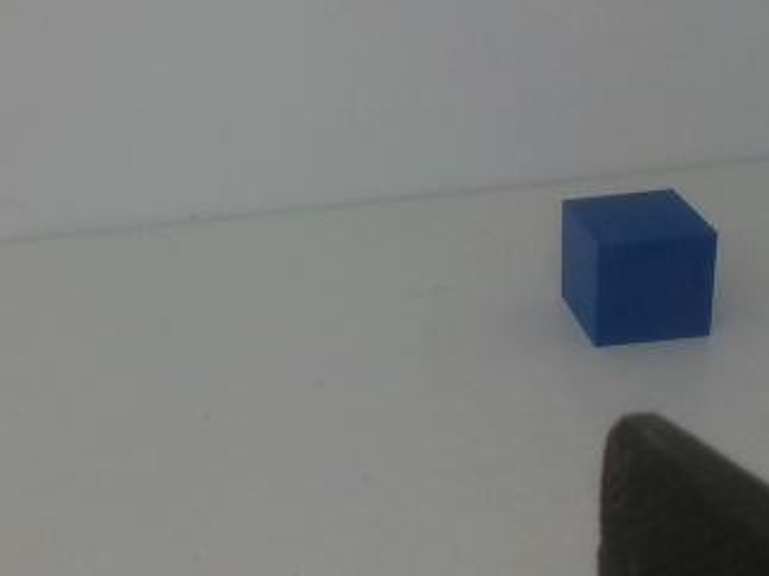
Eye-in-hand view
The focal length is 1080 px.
[INFO] sideways alignment to the blue cube at pixel (636, 239): Right 16.2 cm
[INFO] the blue cube at pixel (636, 239) offset from the jaw tips along pointing direction: 32.7 cm
